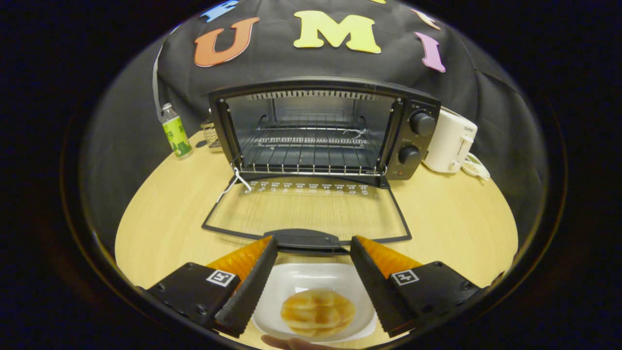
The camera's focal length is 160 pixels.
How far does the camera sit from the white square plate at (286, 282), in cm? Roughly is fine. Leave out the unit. 15
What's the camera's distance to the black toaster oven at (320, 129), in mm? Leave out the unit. 367
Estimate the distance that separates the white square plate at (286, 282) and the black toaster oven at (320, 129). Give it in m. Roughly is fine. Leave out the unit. 0.36
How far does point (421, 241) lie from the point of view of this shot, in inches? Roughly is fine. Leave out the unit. 7
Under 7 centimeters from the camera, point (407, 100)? No.
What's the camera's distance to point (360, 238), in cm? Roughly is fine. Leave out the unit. 13
